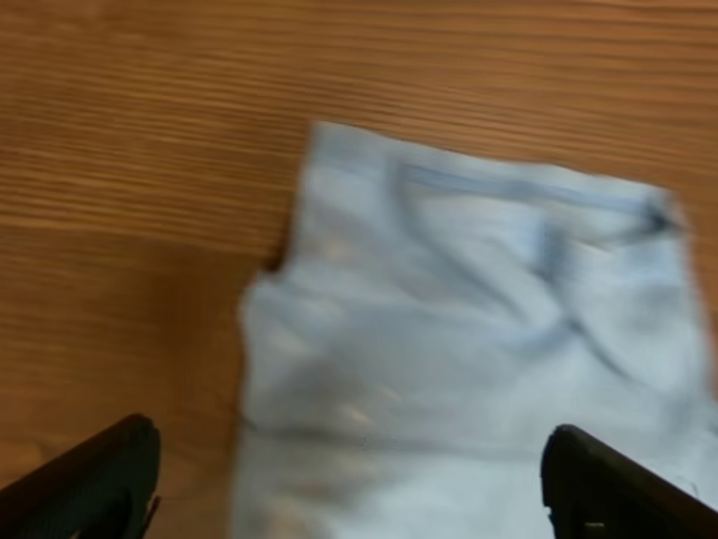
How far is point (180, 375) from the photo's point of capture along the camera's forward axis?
0.652 feet

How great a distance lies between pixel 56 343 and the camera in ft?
0.639

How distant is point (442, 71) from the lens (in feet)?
0.680

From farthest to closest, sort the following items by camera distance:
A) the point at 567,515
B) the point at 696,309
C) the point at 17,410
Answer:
1. the point at 696,309
2. the point at 17,410
3. the point at 567,515

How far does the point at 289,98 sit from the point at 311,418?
0.134 meters

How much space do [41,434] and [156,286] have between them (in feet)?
0.249

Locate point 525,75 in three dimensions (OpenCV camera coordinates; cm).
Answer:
(7.2, -8.4, 21.0)

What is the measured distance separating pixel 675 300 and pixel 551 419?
7.7 cm

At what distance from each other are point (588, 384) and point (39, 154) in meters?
0.250

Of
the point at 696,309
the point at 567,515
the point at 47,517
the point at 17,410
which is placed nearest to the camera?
the point at 47,517

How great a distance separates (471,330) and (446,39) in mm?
125

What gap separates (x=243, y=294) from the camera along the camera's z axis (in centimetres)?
20.1

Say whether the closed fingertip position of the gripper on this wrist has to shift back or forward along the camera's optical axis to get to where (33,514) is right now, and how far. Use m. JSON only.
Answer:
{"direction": "back", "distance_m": 0.036}

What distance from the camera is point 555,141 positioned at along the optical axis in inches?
8.32

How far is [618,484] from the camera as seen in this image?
0.070 metres

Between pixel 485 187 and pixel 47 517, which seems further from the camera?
pixel 485 187

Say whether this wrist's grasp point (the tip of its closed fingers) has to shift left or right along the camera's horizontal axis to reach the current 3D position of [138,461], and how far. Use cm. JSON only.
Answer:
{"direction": "left", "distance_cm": 3.8}

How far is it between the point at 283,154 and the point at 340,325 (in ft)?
0.245

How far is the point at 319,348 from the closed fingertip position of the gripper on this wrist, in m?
0.109

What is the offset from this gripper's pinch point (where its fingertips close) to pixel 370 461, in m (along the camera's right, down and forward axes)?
(0.006, 0.047, 0.110)

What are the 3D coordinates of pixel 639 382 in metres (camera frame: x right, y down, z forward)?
(0.124, 0.050, 0.214)

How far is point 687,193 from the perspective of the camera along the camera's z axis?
0.709 feet

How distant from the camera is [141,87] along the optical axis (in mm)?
198

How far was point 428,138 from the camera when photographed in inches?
8.14

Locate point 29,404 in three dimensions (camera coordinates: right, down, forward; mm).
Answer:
(-134, 55, 194)

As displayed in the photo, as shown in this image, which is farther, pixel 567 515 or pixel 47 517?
pixel 567 515

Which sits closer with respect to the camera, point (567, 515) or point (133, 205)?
point (567, 515)
